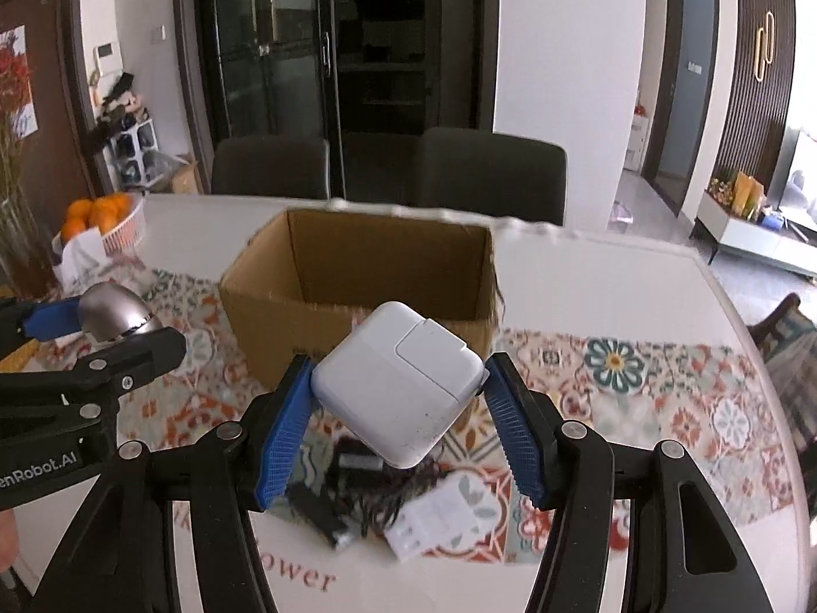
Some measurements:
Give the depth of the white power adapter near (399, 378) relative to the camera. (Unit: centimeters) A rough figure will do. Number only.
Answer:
10
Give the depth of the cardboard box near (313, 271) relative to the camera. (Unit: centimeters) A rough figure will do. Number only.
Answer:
44
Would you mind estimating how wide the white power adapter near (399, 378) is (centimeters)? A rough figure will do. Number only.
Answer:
4
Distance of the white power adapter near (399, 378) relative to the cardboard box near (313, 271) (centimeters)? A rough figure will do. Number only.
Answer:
35
